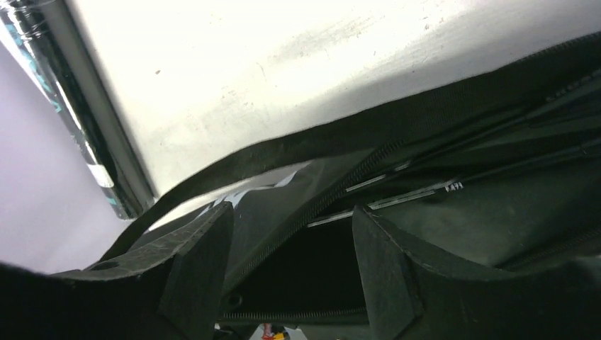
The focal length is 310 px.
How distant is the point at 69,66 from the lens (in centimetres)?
38.3

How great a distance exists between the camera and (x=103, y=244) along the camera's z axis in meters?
0.67

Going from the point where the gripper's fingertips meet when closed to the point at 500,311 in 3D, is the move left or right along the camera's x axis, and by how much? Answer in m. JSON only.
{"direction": "right", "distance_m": 0.033}

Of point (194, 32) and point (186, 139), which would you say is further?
point (186, 139)

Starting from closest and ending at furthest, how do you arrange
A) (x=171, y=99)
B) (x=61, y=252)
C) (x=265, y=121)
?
1. (x=265, y=121)
2. (x=171, y=99)
3. (x=61, y=252)

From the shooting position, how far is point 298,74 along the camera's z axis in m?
0.25

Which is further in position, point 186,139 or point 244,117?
point 186,139

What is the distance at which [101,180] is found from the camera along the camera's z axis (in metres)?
0.48

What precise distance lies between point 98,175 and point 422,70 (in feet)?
1.57

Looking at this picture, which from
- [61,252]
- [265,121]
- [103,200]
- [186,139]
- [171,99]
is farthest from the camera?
[103,200]

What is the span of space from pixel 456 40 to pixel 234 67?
0.613 ft

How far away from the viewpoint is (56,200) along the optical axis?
607mm

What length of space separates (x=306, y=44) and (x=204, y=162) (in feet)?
0.76

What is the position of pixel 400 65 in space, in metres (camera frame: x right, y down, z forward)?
(0.068, -0.069, 0.203)

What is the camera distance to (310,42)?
0.23 m

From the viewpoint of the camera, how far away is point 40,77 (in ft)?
1.24

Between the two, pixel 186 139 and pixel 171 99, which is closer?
pixel 171 99

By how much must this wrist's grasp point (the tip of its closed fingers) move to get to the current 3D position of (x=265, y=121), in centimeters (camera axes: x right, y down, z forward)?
(-2.9, -6.5, 15.2)

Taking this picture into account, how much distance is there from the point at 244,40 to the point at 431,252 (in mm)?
236

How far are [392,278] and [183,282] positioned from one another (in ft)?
0.18

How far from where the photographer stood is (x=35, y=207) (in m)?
0.58

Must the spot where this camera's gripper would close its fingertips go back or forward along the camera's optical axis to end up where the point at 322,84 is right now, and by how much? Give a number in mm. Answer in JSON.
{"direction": "forward", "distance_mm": 95}

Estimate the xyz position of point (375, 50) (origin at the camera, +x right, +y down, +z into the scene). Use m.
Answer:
(0.052, -0.080, 0.207)

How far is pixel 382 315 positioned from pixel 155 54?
1.148 feet

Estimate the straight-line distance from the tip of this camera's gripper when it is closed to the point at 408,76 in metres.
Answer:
0.12

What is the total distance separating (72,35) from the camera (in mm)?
379

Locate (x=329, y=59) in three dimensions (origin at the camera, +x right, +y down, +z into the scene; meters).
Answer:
(0.023, -0.082, 0.229)
